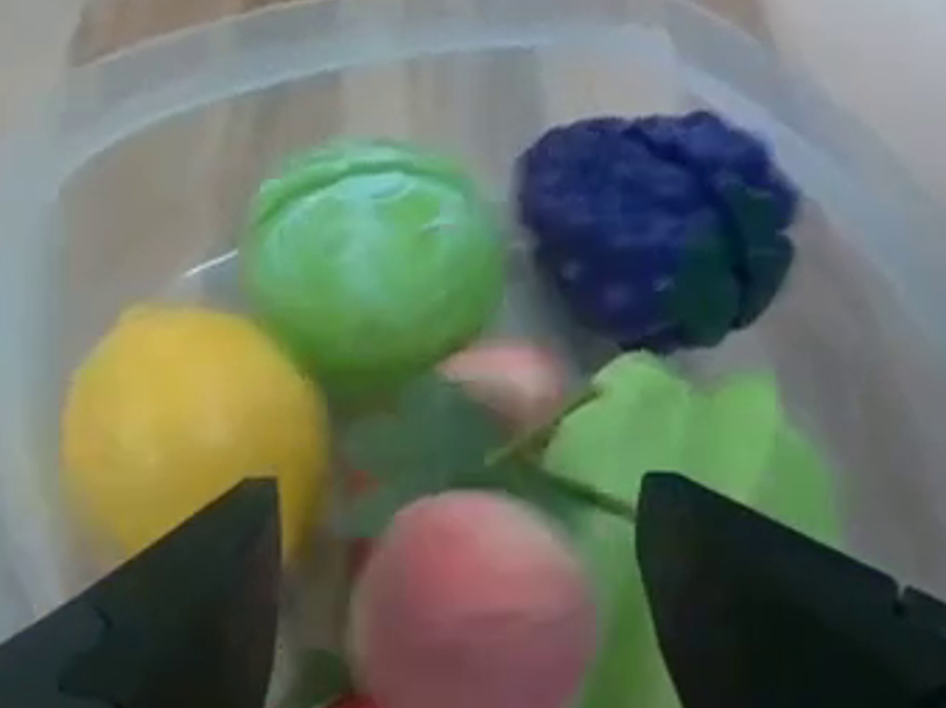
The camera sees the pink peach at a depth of 11.9 centimeters.
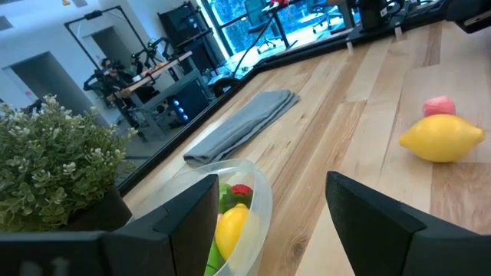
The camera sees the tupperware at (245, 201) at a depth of 26.6 centimeters.
